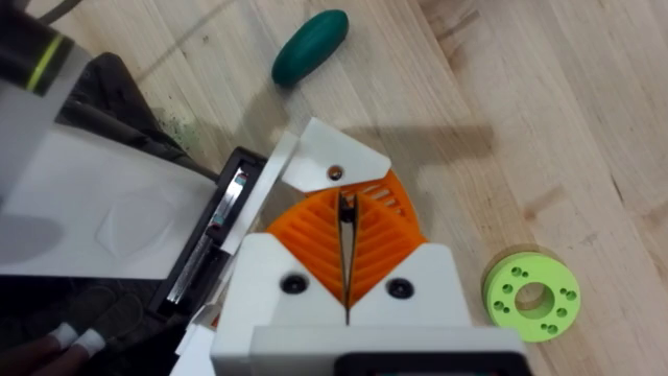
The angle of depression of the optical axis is 82 deg.
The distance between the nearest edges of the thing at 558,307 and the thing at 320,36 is 24.6 cm.
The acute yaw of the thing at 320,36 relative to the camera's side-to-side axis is 43 deg.
